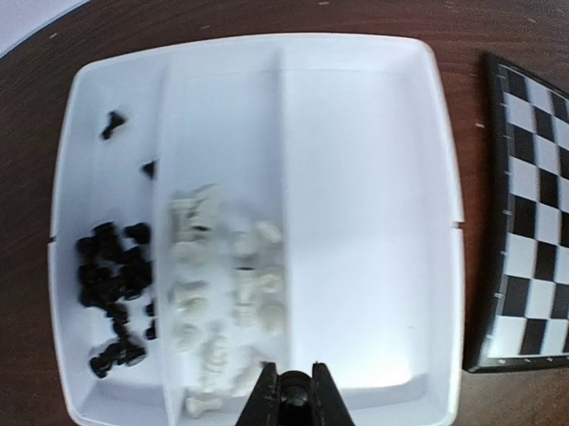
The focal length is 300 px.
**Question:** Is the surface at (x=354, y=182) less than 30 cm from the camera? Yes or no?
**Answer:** Yes

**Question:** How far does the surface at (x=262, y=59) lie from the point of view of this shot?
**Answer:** 19.9 cm or so.

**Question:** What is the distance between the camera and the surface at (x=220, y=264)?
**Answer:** Around 19.5 cm.

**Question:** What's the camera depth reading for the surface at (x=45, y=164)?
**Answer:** Estimated at 20.8 cm.

